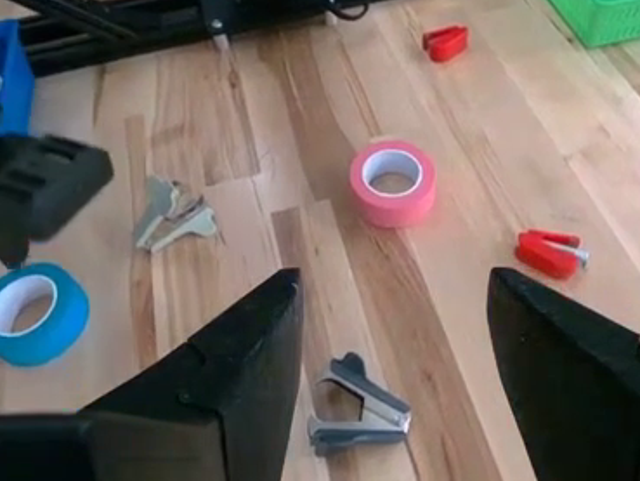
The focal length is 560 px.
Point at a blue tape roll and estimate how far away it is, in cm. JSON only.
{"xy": [30, 348], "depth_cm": 34.2}
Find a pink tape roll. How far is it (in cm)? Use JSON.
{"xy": [387, 209], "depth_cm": 38.2}
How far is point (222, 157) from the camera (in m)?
0.45
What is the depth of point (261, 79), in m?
0.51
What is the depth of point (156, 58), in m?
0.54
